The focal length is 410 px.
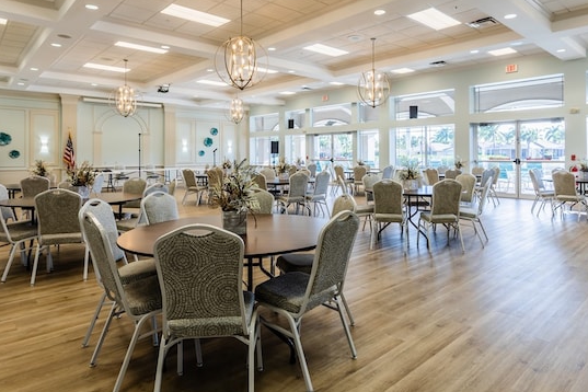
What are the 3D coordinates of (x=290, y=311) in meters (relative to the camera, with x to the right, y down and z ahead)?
(-0.02, 0.65, 2.34)

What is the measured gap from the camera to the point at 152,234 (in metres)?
2.79

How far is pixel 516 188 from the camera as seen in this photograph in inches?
454

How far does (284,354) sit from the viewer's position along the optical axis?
9.01ft

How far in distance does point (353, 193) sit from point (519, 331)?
30.0 ft

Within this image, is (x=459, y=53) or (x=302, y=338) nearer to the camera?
(x=302, y=338)

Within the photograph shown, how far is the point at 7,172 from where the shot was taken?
45.6 feet

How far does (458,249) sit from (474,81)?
25.6ft

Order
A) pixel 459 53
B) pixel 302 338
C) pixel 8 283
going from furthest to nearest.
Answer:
pixel 459 53, pixel 8 283, pixel 302 338

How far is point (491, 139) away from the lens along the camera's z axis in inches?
470

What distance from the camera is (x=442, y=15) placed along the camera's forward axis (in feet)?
25.0

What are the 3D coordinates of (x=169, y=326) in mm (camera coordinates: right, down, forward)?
(-616, 647, 2056)

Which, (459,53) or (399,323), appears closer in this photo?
(399,323)

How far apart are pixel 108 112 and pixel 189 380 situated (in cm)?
1510

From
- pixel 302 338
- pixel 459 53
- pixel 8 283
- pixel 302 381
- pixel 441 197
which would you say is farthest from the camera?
pixel 459 53

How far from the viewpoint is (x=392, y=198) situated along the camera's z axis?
18.6ft

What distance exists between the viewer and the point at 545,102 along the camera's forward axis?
10.8 meters

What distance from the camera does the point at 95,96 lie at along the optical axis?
14.8m

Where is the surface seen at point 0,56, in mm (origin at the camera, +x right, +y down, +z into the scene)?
(-7268, -3462, 10371)

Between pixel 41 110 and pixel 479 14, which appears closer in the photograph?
pixel 479 14

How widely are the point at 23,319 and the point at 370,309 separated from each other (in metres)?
2.83

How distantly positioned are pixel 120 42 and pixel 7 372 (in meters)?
7.84

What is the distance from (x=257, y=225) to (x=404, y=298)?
60.5 inches
